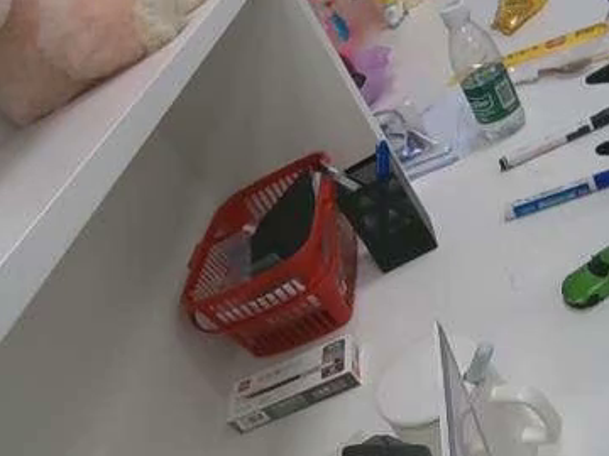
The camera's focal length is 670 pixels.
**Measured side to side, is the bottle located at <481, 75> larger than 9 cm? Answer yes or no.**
No

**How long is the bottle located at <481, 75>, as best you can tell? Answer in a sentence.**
It's about 17.5 cm long.

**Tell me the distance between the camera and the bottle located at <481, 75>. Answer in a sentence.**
It's 82.0 cm away.

